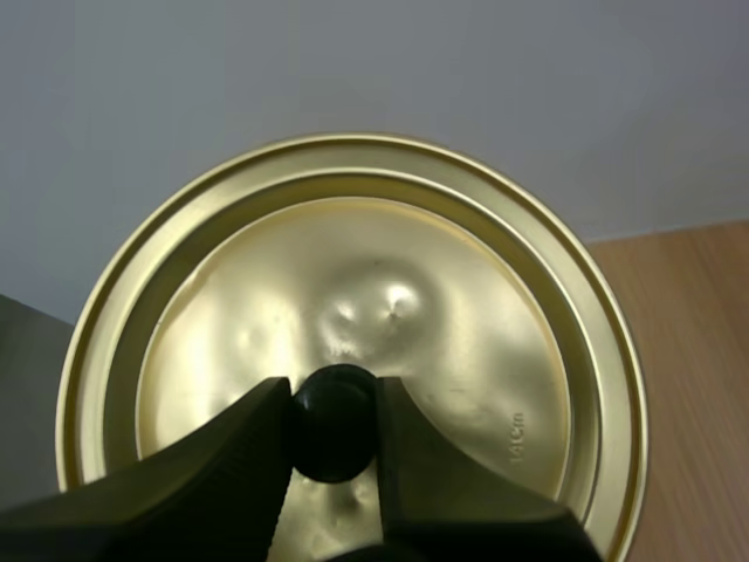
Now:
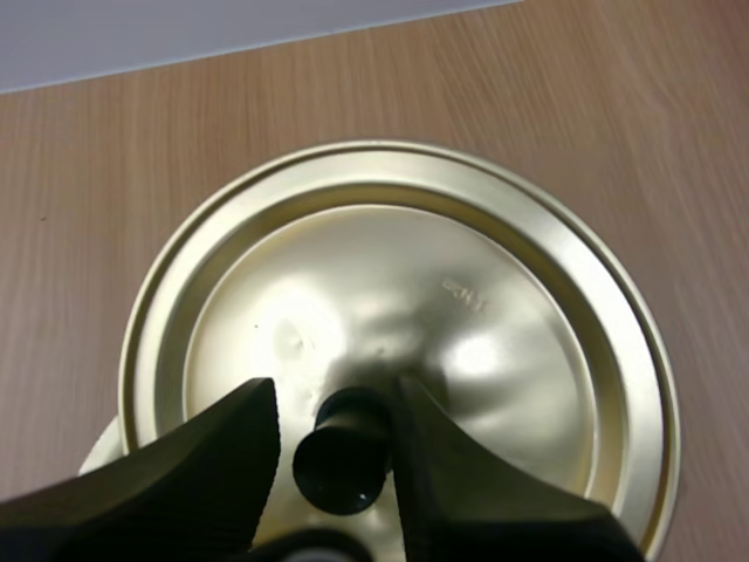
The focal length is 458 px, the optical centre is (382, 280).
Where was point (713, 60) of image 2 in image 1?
[671, 290]
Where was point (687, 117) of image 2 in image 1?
[654, 330]
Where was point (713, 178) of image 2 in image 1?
[674, 374]
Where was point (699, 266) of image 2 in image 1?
[666, 438]
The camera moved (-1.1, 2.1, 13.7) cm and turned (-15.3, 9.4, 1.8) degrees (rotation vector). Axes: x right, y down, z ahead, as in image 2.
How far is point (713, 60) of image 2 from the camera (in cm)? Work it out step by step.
Same point in image 1: (671, 290)
Lens distortion: small
Without the rotation = (671, 290) rotated by (15.3, -9.4, -1.8) degrees = (580, 162)
Shift in x = 580 - 713 = -133 px
Pixels from centre = 580 - 382 = 198 px
Depth = (focal length * move right - pixels from centre * move ahead) / shift = (458 * (-1.1) - 198 * 13.7) / (-133) = (-503.8 - 2712.6) / (-133) = -3216.4 / (-133) = 24.2 cm
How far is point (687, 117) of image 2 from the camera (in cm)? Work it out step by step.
Same point in image 1: (654, 330)
Lens distortion: small
Without the rotation = (654, 330) rotated by (15.3, -9.4, -1.8) degrees = (562, 201)
Shift in x = 562 - 687 = -125 px
Pixels from centre = 562 - 382 = 180 px
Depth = (focal length * move right - pixels from centre * move ahead) / shift = (458 * (-1.1) - 180 * 13.7) / (-125) = (-503.8 - 2466) / (-125) = -2969.8 / (-125) = 23.8 cm
